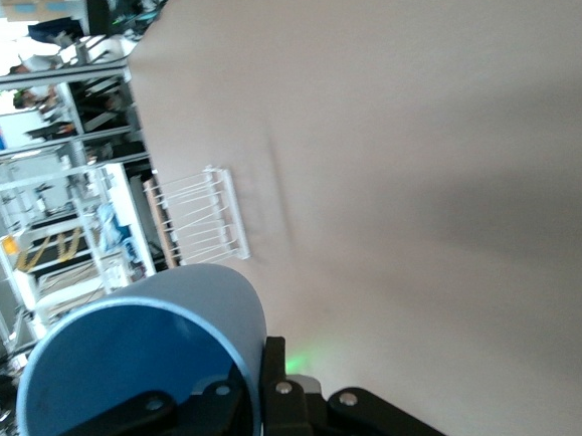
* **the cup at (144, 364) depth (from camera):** 7.3 in
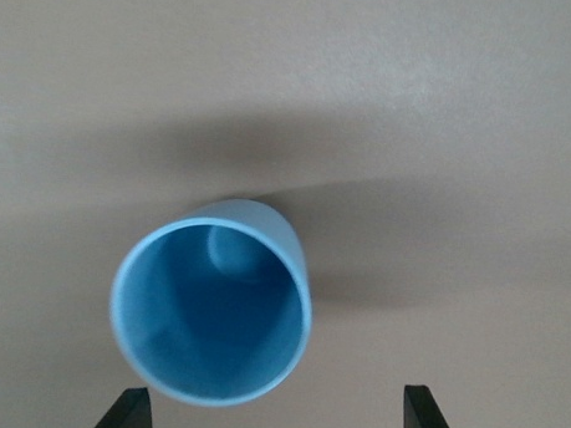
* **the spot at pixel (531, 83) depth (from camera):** 10.4 in
